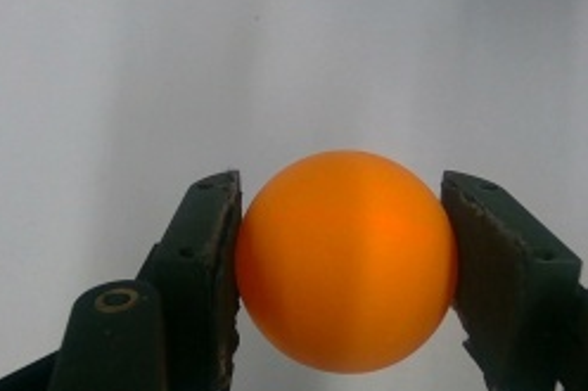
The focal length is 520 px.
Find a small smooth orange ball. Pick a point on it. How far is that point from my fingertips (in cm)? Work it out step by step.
Where the fingertips would meet: at (340, 214), depth ≈ 11.4 cm
Small smooth orange ball: at (347, 247), depth ≈ 7.2 cm
Forward = object depth - fingertip depth = 7.2 - 11.4 = -4.2 cm
Right of the fingertips ≈ -0.2 cm
Down from the fingertips ≈ 0.2 cm
Straight-line distance = √(forward² + right² + down²) = √((-4.2)² + (-0.2)² + 0.2²) = 4.2 cm
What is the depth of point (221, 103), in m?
0.220
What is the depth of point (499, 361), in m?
0.069
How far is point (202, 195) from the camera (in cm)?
8.8
